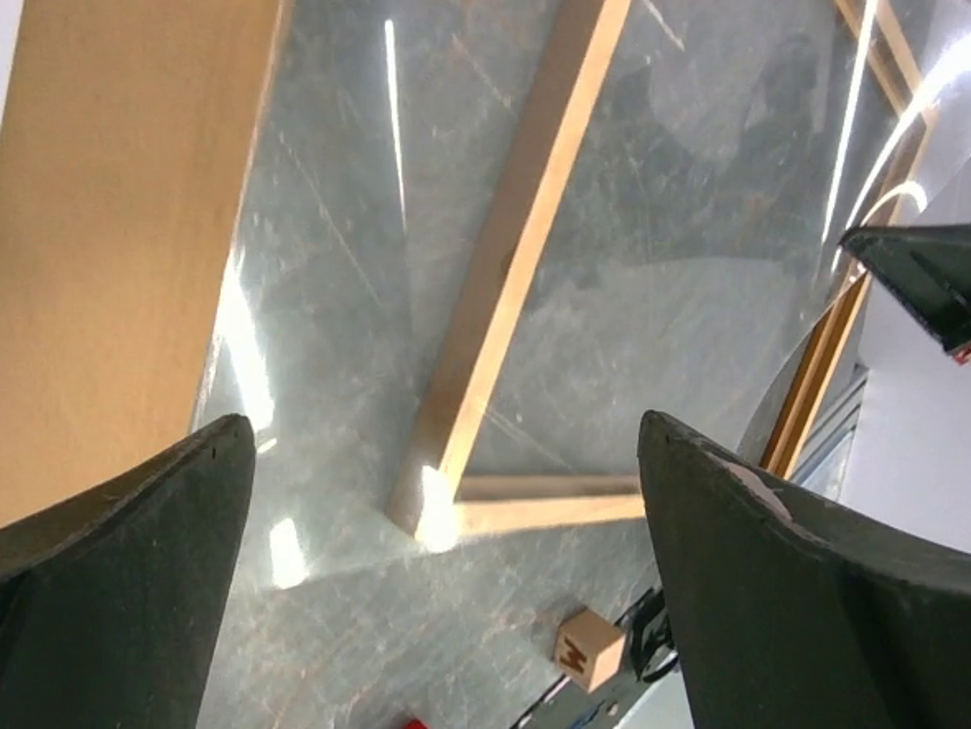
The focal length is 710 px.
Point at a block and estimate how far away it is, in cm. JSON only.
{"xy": [588, 654], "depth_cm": 41.9}
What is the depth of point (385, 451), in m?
0.279
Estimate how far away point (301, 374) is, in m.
0.239
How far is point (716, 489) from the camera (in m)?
0.104
